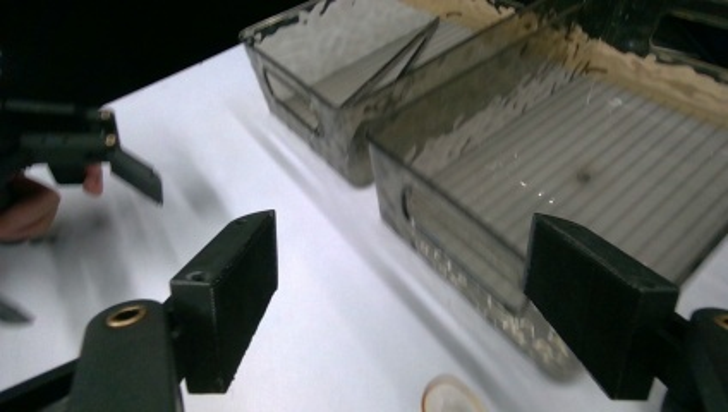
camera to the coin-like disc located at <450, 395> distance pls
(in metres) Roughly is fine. Around 0.19 m.
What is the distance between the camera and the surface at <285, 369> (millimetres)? About 209 mm.
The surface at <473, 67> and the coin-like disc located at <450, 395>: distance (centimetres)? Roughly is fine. Straight line: 19 cm.
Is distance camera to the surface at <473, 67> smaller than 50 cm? yes
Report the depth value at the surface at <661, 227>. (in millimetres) Roughly 230 mm from the viewpoint.
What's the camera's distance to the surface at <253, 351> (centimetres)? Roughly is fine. The camera is 22 cm from the surface at <253, 351>.
